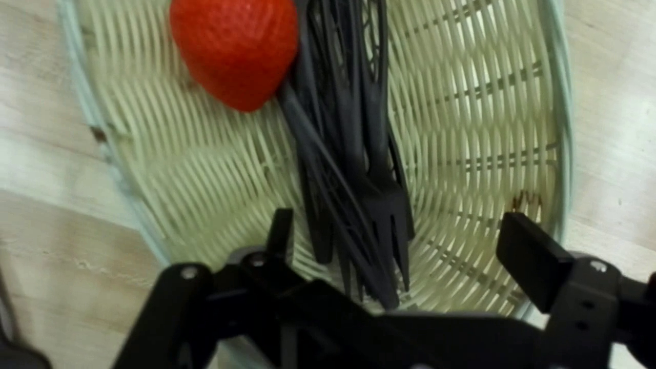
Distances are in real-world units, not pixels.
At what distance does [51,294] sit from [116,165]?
0.298 ft

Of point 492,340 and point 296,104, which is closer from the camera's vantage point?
point 492,340

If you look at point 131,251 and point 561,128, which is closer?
point 561,128

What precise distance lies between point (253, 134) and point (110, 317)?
11.6cm

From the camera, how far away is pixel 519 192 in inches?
6.58

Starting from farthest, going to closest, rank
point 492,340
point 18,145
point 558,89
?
point 18,145 → point 558,89 → point 492,340

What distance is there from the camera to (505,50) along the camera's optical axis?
0.535 ft

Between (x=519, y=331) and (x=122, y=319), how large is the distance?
180 millimetres

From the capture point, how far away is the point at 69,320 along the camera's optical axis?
185 mm

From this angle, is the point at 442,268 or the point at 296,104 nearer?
the point at 296,104

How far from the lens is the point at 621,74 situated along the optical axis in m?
0.195

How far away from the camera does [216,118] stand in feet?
0.570

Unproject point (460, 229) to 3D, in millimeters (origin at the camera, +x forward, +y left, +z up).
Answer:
(185, -65, -22)

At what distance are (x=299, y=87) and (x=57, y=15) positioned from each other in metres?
0.112

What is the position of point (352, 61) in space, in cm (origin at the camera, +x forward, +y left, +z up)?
(16.3, -1.1, 5.3)

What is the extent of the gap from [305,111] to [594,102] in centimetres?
15.2

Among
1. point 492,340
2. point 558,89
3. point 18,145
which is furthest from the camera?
point 18,145

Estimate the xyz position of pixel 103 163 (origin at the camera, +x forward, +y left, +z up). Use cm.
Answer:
(17.6, 10.5, 1.0)

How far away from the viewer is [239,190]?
0.179 meters

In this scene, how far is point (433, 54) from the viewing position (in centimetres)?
18.1

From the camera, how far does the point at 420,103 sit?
0.186 m

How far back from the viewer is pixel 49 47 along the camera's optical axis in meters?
0.168
